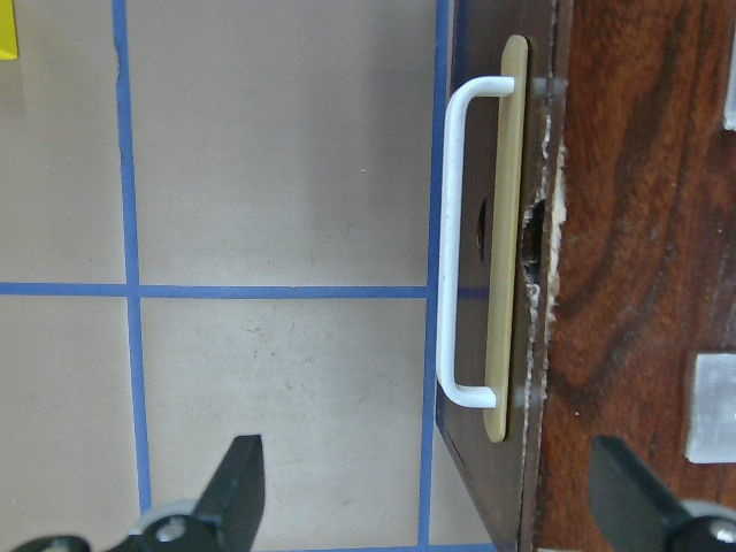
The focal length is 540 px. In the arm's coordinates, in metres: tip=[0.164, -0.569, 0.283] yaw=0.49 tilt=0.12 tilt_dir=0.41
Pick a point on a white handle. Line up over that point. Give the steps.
White handle: pixel (484, 86)
Going straight down, the gripper lands at: (357, 248)
Gap right in the picture ≈ 0.053 m
Gap up in the picture ≈ 0.104 m
Picture right, in the arm's axes = (cos(yaw), sin(yaw)) = (cos(0.49), sin(0.49)) = (0.882, 0.471)
Picture up, in the arm's axes = (-sin(yaw), cos(yaw)) = (-0.471, 0.882)
Move = gap right * picture right + gap up * picture up = 0.053 * (0.882, 0.471) + 0.104 * (-0.471, 0.882) = (-0.002, 0.117) m
Goal = tip + move = (0.164, -0.569) + (-0.002, 0.117) = (0.162, -0.452) m
Distance to move = sqrt((-0.002)^2 + 0.117^2) = 0.117 m
Lined up before moving (within 0.02 m)? 0.117 >= 0.02, so no
